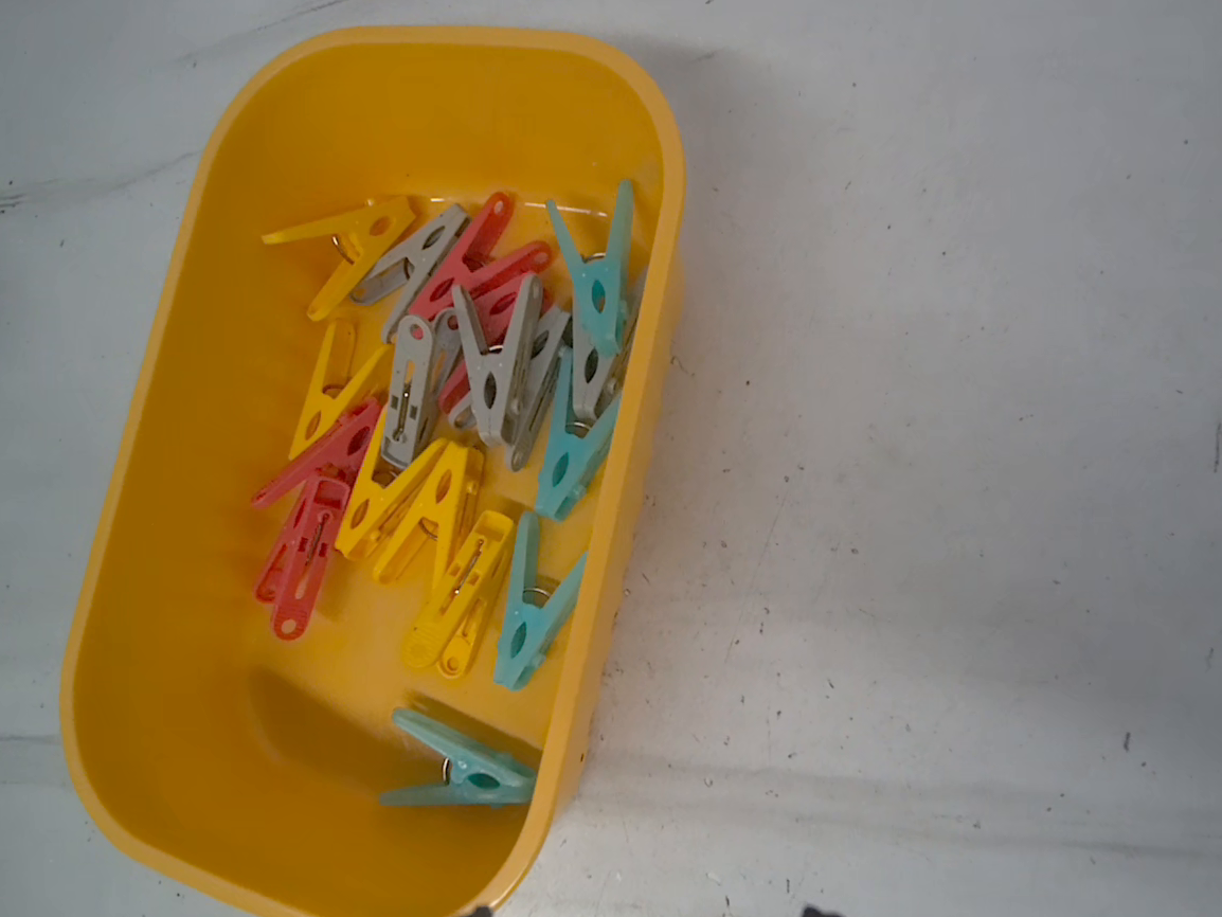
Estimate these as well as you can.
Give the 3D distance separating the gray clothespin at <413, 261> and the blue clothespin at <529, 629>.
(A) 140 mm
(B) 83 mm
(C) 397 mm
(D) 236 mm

A

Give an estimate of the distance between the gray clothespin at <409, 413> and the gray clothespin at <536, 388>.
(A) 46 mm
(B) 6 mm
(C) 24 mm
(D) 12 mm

A

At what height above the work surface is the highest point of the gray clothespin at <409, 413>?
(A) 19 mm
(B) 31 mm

B

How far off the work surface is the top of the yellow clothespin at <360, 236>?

30 mm

